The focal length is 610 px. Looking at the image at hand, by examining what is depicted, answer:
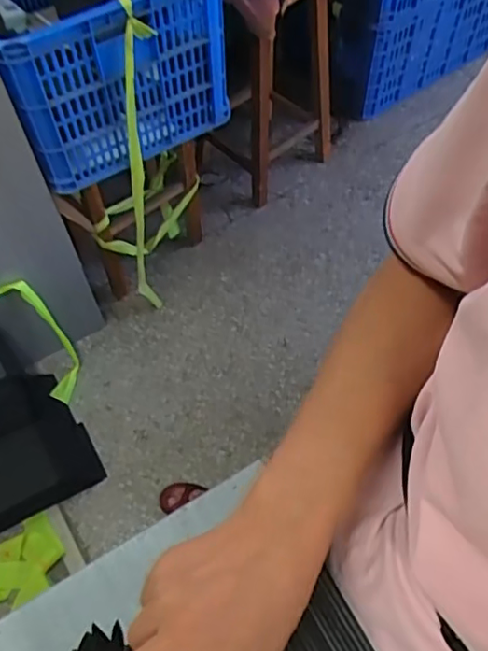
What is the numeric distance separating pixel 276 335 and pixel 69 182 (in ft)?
1.95

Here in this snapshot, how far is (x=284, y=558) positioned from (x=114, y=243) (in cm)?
116.5

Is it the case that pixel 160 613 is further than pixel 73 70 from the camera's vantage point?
No

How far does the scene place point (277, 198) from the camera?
1708 mm

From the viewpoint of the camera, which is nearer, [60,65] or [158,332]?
[60,65]

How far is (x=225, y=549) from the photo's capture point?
1.061ft

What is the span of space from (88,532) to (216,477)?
0.952ft

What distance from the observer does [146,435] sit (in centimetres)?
135.4

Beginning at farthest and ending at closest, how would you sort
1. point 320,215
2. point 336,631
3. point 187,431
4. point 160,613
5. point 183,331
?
point 320,215, point 183,331, point 187,431, point 336,631, point 160,613

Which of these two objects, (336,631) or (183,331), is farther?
(183,331)

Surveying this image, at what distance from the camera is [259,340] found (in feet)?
4.82

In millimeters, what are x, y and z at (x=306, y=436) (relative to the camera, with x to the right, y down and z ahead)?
(36, 65, 351)

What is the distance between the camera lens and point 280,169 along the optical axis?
1.77m

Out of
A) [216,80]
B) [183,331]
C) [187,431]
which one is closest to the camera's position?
[216,80]

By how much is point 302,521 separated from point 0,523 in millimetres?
1074

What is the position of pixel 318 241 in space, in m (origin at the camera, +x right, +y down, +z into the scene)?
(0.193, -0.216, 1.629)

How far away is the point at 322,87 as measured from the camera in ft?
5.48

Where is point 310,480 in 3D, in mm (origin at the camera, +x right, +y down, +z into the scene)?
(37, 87, 338)

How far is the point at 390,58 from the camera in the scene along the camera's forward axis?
171.8 cm

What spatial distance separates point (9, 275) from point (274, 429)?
64.4 centimetres

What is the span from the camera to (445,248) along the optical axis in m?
0.34

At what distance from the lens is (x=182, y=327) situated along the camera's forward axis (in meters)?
1.50

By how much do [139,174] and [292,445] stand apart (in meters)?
0.96
